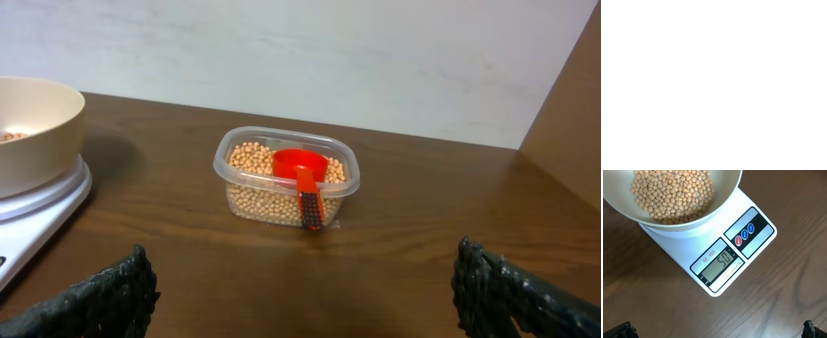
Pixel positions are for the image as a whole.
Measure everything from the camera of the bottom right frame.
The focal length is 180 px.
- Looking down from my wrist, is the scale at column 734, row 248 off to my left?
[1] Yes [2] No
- 2
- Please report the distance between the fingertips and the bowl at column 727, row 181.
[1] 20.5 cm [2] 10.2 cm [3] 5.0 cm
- 1
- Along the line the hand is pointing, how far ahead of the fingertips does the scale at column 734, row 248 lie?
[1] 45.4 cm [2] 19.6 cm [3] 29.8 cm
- 2
